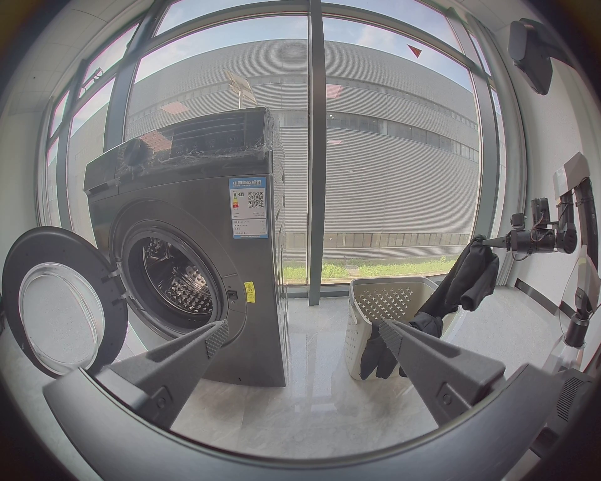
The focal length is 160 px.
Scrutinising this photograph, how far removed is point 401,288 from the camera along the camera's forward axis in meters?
0.598

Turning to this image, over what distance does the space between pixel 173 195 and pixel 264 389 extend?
703 millimetres

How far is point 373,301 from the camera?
0.610 meters

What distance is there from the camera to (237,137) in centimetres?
23.4

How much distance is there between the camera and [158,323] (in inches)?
15.09

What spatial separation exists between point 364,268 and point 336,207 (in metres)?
0.445

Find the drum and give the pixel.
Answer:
[179, 286]

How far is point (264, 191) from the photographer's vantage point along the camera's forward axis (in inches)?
10.74

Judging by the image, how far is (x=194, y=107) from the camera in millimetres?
703

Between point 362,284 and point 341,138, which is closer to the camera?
point 362,284

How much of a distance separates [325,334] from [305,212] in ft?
2.192

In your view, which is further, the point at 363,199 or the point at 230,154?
the point at 363,199

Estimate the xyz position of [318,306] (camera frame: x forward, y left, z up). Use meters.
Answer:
(1.007, -0.119, -0.427)

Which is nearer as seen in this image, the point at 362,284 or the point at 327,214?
the point at 362,284

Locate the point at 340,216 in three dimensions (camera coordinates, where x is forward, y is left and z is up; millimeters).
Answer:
(911, -231, 138)

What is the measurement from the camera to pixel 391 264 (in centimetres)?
101.6

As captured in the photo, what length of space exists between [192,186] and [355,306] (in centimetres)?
53.4

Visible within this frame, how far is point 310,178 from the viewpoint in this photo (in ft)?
2.591
